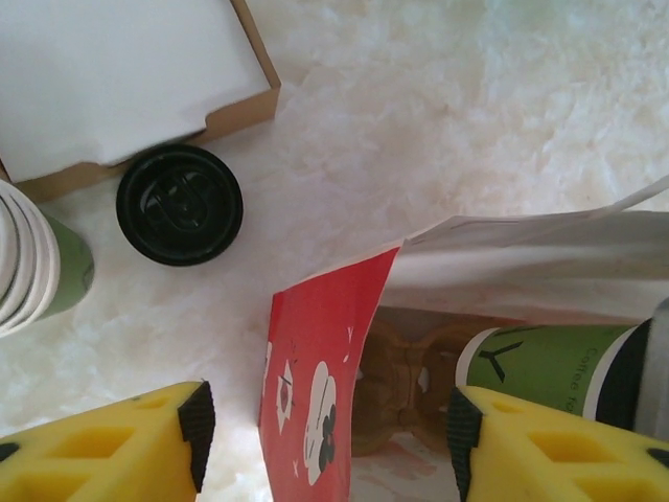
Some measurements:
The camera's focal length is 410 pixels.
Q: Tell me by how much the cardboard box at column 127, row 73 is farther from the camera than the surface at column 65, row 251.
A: roughly 66mm
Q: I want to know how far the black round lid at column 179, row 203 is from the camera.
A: roughly 316mm
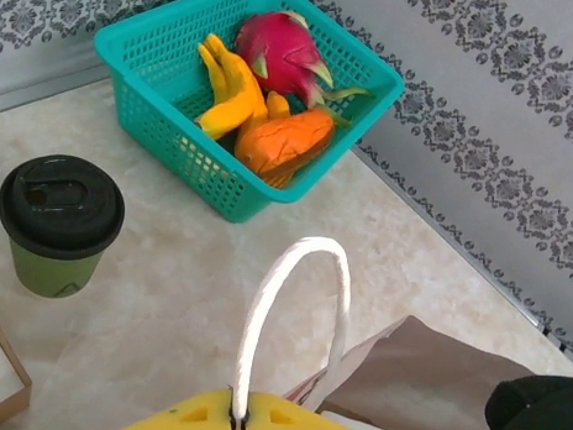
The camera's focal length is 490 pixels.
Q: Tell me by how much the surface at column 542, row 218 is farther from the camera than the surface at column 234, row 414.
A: roughly 619mm
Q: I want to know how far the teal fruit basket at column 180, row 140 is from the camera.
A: roughly 491mm
